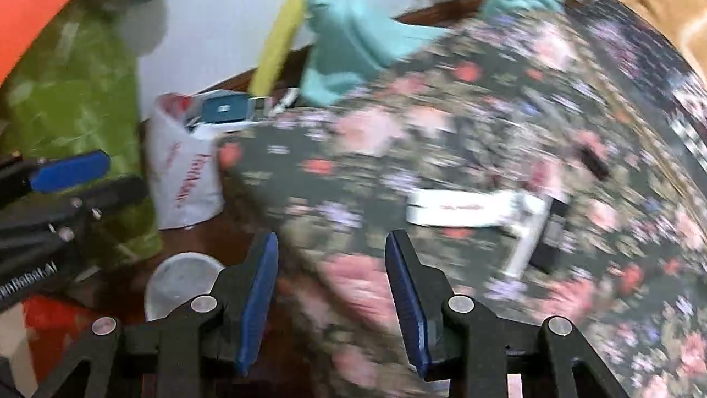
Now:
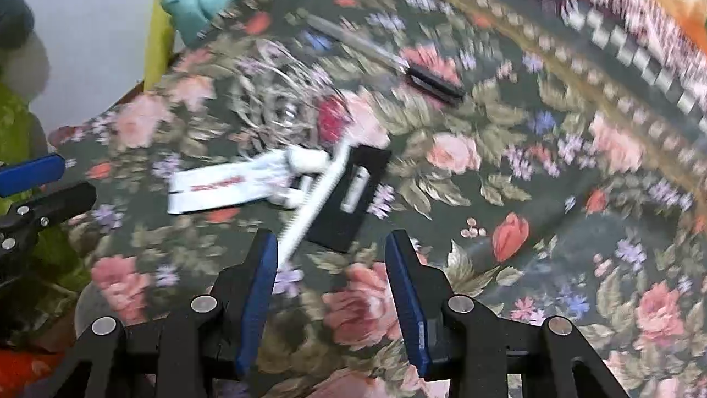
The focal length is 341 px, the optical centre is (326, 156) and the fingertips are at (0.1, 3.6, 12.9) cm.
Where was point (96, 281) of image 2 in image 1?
[332, 275]
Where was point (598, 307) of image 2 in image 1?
[662, 339]
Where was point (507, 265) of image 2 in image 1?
[622, 298]
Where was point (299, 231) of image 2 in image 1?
[523, 255]
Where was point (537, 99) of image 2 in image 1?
[649, 186]
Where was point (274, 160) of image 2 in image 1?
[509, 198]
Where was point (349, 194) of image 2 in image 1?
[550, 233]
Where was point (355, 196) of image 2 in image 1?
[553, 235]
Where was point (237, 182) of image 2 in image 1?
[477, 209]
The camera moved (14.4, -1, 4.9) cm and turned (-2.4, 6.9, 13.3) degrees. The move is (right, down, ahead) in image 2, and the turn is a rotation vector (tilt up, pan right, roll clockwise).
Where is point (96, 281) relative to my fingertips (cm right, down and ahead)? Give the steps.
In image 1: (332, 275)
Lens distortion: too large to triangulate
Estimated depth ≈ 17.6 cm
Right of the camera ≈ -15.2 cm
Down from the camera ≈ 8.3 cm
Offset = (right, down, depth) - fingertips = (-15.2, 8.3, 17.6) - (0.1, 3.6, 12.9) = (-15.3, 4.7, 4.7) cm
Between the fingers? no
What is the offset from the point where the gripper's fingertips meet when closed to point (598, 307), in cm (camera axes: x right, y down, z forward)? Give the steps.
In image 1: (662, 339)
Lens distortion: too large to triangulate
Estimated depth ≈ 15.0 cm
Right of the camera ≈ 17.7 cm
Down from the camera ≈ 9.8 cm
Offset = (right, down, depth) - fingertips = (17.7, 9.8, 15.0) - (0.1, 3.6, 12.9) = (17.6, 6.2, 2.1) cm
Between the fingers? no
